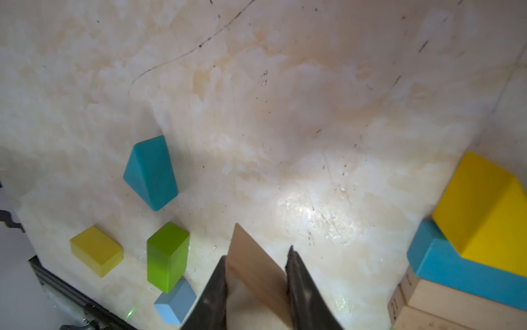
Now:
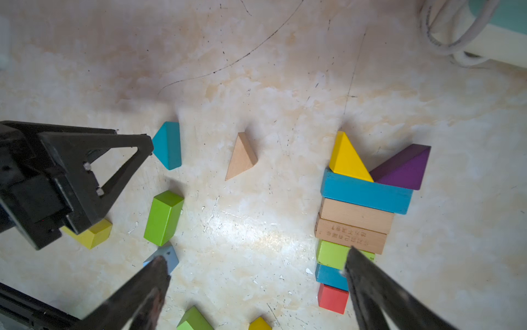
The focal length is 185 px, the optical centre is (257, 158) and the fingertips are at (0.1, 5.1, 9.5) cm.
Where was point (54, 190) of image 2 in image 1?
out of view
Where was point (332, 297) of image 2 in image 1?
out of view
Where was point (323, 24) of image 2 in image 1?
out of view
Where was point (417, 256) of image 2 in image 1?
out of view
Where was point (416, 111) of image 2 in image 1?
out of view
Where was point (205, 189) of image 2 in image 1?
[213, 226]
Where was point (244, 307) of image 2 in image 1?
out of view
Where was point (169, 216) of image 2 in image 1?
[169, 265]
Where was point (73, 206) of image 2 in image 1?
out of view
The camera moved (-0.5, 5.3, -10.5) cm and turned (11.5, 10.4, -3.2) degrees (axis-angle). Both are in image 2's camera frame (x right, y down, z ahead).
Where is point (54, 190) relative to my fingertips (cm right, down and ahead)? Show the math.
Match in image 1: out of view, so can't triangulate
Depth ≈ 12.7 cm
Right of the camera = (x - centre x) × depth / focal length = (54 - 257) × 12.7 / 185 = -13.9 cm
Down from the camera = (y - centre y) × depth / focal length = (190 - 158) × 12.7 / 185 = 2.2 cm
From the fingertips = (right, down, depth) - fingertips = (-13.9, 2.2, 12.7) - (0.1, 5.1, 9.5) = (-14.0, -2.9, 3.2) cm
Is that point where the fingertips would close? no
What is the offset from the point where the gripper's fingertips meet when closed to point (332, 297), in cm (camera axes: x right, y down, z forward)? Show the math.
Match in image 1: out of view, so can't triangulate
Depth ≈ 23.0 cm
Right of the camera ≈ 9.4 cm
Down from the camera ≈ 16.2 cm
From the fingertips = (right, down, depth) - fingertips = (9.4, 16.2, 23.0) - (0.1, 5.1, 9.5) = (9.3, 11.1, 13.5) cm
Is that point where the fingertips would close? no
